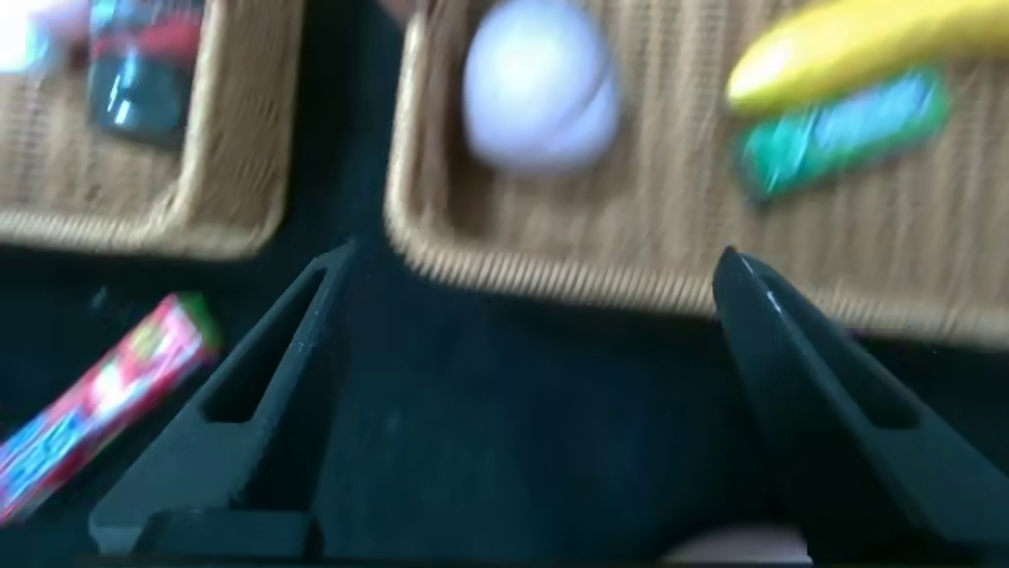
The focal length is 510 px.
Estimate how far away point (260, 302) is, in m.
0.248
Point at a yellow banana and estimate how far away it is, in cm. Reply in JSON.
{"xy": [845, 41], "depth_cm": 20.0}
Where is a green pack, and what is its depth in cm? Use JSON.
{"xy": [831, 136], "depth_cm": 21.3}
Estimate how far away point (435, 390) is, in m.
0.243
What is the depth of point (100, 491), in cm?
25.0
